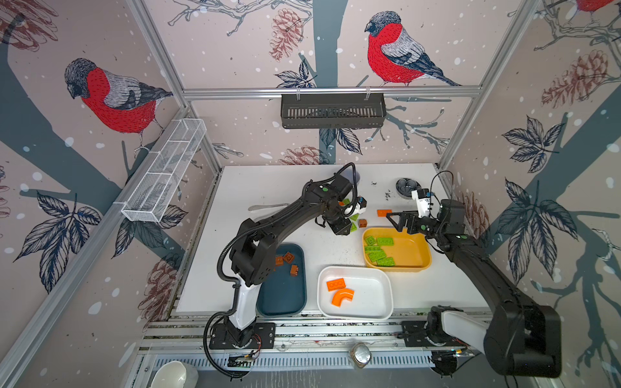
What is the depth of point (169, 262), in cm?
89.4
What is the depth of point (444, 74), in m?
0.94
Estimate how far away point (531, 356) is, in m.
0.40
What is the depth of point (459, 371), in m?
0.69
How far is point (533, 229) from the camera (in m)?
0.73
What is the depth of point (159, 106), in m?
0.86
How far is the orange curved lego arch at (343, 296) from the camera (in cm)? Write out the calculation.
Physical size ≈ 8.9 cm
Edges: (331, 301), (355, 291)
Size in the image = sqrt((355 - 331)^2 + (301 - 291)^2) = 26 px
Focal length ≈ 240 px
Distance = focal length * physical size / size in the image = 240 * 8.9 / 26 = 82.2 cm
